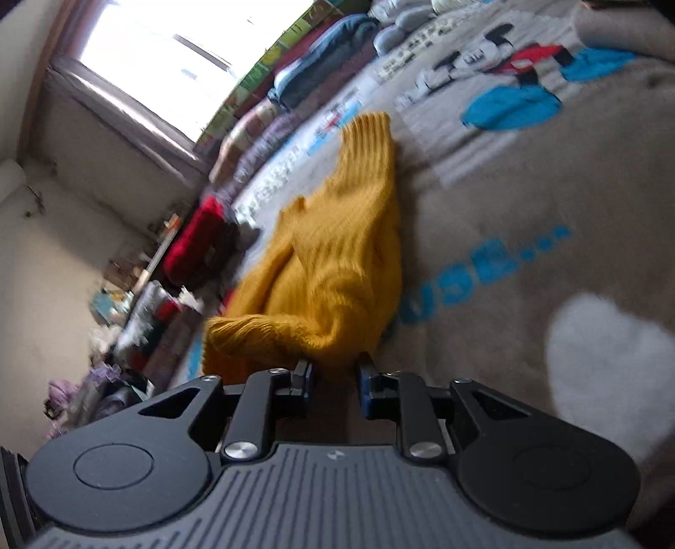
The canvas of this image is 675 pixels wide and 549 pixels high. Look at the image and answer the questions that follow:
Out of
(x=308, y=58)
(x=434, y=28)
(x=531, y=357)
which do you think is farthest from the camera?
(x=308, y=58)

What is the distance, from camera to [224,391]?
0.088 meters

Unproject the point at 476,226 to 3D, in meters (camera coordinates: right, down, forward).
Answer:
(0.097, -0.040, 0.197)

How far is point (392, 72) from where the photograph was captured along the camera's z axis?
0.616 m

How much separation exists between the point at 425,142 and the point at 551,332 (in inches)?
10.21

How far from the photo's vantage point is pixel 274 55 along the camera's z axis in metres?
1.343

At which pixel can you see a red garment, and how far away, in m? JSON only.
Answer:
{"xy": [198, 240], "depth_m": 0.633}

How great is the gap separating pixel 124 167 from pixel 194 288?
1.759 m

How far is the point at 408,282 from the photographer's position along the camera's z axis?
227 mm

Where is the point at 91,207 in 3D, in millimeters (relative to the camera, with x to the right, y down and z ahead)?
(-1968, -627, 1943)

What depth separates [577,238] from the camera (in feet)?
0.424

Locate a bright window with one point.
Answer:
(182, 55)

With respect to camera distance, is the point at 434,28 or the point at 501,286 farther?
the point at 434,28

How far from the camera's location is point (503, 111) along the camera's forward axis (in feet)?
0.736

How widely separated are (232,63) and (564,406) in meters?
2.050

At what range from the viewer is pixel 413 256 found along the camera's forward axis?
0.237 meters

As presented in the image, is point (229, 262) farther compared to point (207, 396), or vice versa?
point (229, 262)

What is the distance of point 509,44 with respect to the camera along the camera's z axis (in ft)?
0.877

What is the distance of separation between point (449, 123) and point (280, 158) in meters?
1.019
